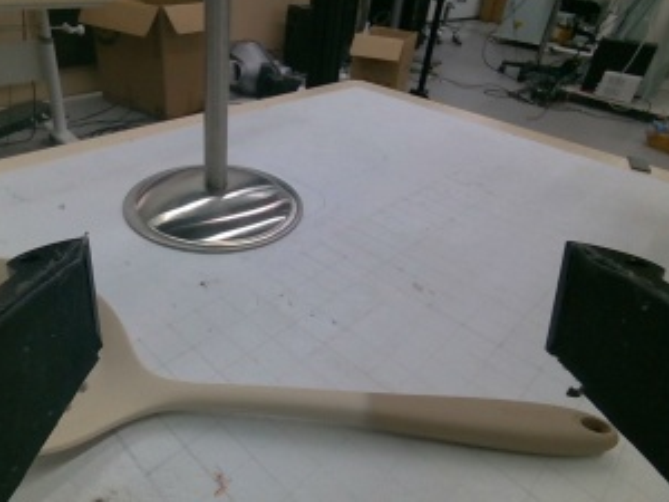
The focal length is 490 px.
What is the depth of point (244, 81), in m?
2.590
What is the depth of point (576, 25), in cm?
409.6
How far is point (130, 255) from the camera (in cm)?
34.3
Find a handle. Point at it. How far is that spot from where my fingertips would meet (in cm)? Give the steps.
Where the fingertips would meet: at (315, 266), depth ≈ 11.4 cm
Handle: at (498, 425), depth ≈ 22.5 cm
Ahead = object depth − fingertip depth = 22.5 − 11.4 = 11.1 cm
Right of the fingertips ≈ 9.5 cm
Down from the fingertips ≈ 8.2 cm
Distance = √(ahead² + right² + down²) = √(11.1² + 9.5² + 8.2²) = 16.8 cm
